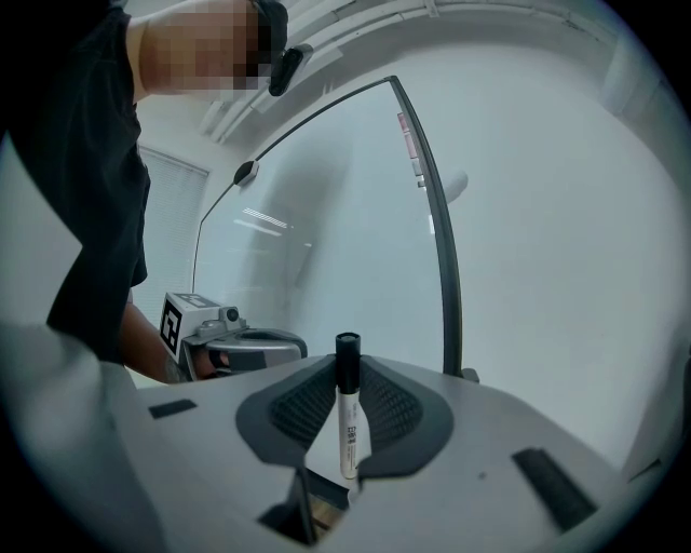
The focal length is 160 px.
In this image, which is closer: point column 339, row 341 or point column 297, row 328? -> point column 339, row 341
